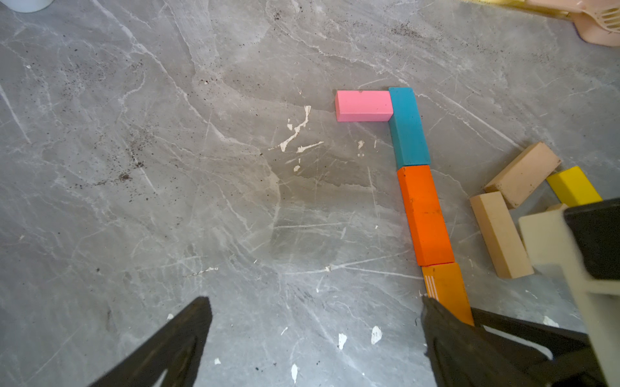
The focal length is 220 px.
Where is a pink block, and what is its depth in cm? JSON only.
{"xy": [360, 105], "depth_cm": 23.4}
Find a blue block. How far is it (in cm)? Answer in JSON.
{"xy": [408, 139], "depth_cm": 22.8}
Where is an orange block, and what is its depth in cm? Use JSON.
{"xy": [425, 218], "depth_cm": 20.5}
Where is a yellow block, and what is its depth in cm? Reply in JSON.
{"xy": [565, 179], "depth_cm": 23.2}
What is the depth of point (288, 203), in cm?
20.9
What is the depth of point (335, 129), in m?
0.239
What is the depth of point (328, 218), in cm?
20.8
